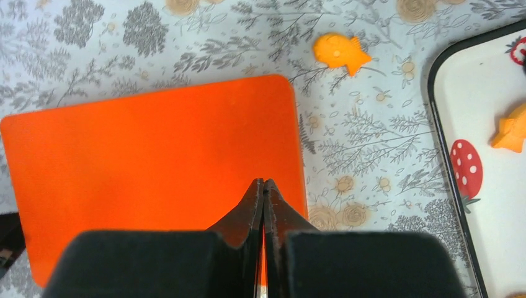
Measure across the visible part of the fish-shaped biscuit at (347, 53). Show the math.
Physical size ≈ 6.3 cm
Edges: (315, 42), (369, 62)
Size in the image = sqrt((369 - 315)^2 + (62 - 42)^2) = 58 px
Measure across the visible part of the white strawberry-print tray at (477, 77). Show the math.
Physical size ≈ 26.1 cm
Edges: (476, 36), (476, 274)
Size in the image = 274 - 36 = 238 px
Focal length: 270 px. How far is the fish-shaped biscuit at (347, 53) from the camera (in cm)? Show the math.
Depth = focal length * physical size / size in the image = 270 * 6.3 / 58 = 29.3 cm
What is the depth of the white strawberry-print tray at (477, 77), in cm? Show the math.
Depth = focal length * physical size / size in the image = 270 * 26.1 / 238 = 29.6 cm
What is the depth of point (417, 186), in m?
0.30
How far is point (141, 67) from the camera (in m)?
0.33
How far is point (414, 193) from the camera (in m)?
0.31
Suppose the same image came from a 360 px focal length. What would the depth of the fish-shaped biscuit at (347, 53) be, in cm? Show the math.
Depth = focal length * physical size / size in the image = 360 * 6.3 / 58 = 39.1 cm
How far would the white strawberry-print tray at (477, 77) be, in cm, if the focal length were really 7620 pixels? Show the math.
Depth = focal length * physical size / size in the image = 7620 * 26.1 / 238 = 835.6 cm
